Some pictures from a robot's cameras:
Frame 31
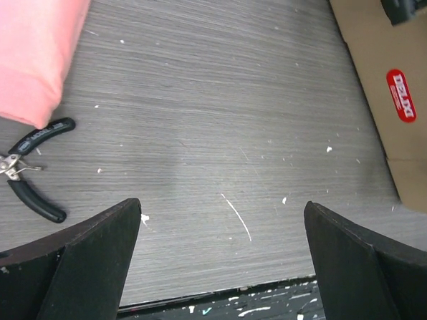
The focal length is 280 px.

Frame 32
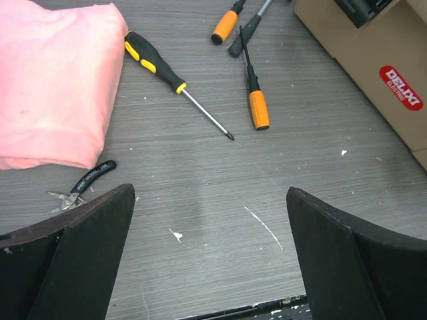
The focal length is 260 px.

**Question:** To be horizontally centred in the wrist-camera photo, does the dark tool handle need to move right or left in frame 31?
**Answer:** right

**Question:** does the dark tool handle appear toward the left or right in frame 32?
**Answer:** left

